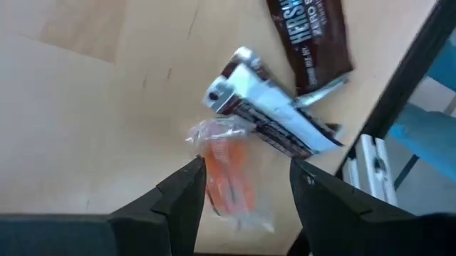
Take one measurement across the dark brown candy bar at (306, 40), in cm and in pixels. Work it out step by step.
True size ≈ 2.8 cm
Opposite edges: (284, 48), (345, 28)
Size in pixels = √((345 - 284)² + (48 - 28)²) = 64 px
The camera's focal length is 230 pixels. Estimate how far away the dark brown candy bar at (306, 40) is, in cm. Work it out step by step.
Distance from the camera = focal length · true size / size in pixels = 230 · 2.8 / 64 = 10.1 cm
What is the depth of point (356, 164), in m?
0.146
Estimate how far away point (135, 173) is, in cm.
11.8
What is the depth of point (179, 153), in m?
0.119
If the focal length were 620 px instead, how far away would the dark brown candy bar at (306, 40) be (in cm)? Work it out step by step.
Distance from the camera = focal length · true size / size in pixels = 620 · 2.8 / 64 = 27.1 cm
